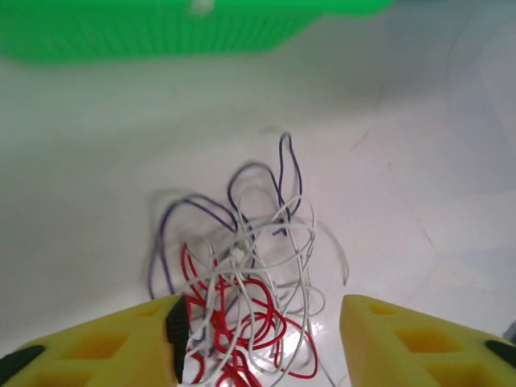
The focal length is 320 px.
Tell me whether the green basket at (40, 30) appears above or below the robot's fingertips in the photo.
Above

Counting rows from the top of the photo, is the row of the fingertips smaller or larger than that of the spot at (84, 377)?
Smaller

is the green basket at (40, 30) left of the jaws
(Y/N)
Y

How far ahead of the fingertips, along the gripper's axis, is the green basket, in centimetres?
Approximately 7.4cm

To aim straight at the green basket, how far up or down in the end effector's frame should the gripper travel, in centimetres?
7.6cm up

